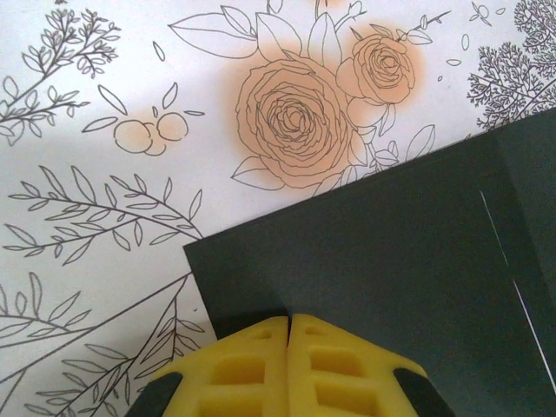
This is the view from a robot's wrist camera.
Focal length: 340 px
dist the spot at pixel (25, 35) to the table cover located at (104, 174) (metres) = 0.039
the table cover located at (104, 174) z distance from camera (metres) = 0.086
the spot at pixel (221, 100) to the spot at pixel (234, 323) straight line (metres) = 0.064
the spot at pixel (221, 100) camera distance (metres) = 0.099
distance camera to the spot at pixel (27, 230) (metres) = 0.079
line length the spot at pixel (27, 230) to the spot at pixel (228, 332) (metres) = 0.055
the spot at pixel (228, 332) distance from lens (metres) = 0.092
